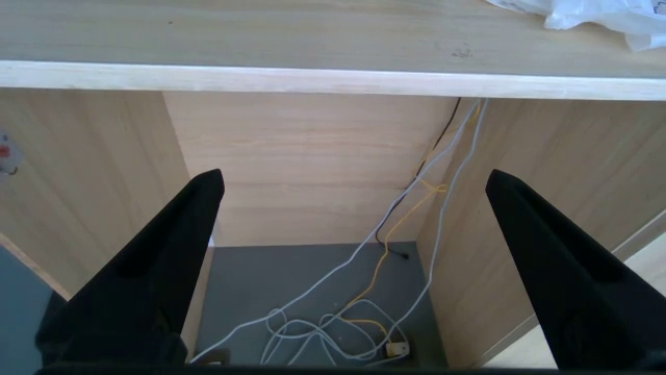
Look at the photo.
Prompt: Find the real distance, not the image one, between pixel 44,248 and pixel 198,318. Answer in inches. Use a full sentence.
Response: Taking depth into account, pixel 44,248 and pixel 198,318 are 27.2 in apart.

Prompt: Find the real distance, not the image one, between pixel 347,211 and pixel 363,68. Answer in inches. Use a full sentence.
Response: Taking depth into account, pixel 347,211 and pixel 363,68 are 35.1 in apart.

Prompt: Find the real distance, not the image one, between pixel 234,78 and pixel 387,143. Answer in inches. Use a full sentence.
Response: Taking depth into account, pixel 234,78 and pixel 387,143 are 28.8 in apart.

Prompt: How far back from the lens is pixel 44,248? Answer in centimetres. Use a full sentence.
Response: From the viewpoint of this photo, pixel 44,248 is 39.0 cm away.

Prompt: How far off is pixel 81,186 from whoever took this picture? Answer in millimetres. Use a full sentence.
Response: In camera coordinates, pixel 81,186 has a depth of 463 mm.

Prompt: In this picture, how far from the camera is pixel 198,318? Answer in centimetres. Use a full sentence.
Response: In this image, the depth of pixel 198,318 is roughly 100.9 cm.

